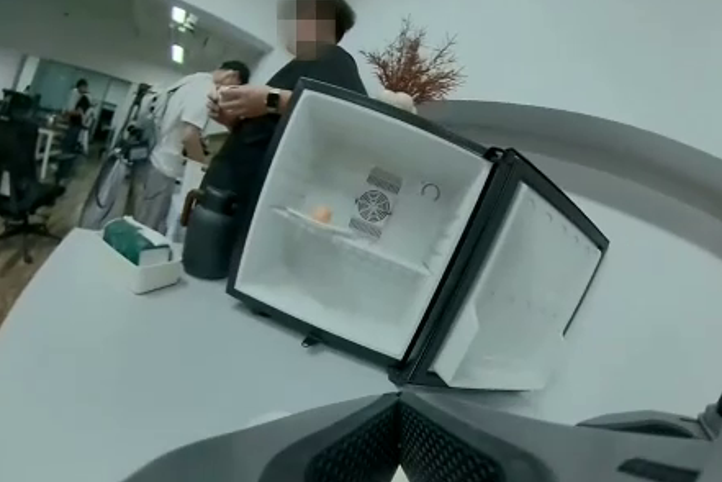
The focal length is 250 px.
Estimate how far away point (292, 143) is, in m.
0.438
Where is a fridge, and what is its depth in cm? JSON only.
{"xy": [419, 250], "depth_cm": 65.0}
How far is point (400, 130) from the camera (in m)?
0.420
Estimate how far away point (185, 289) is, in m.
0.459
